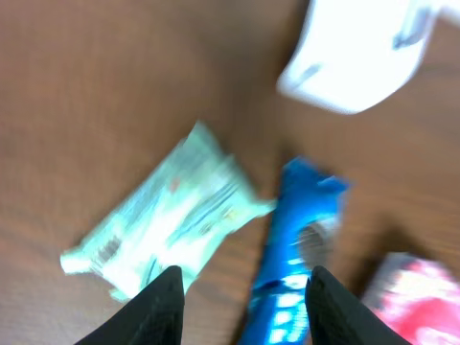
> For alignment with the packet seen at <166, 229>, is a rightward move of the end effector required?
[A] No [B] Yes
A
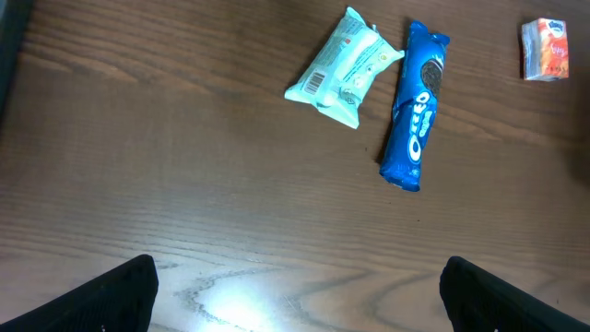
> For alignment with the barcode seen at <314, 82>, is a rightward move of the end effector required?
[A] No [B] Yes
B
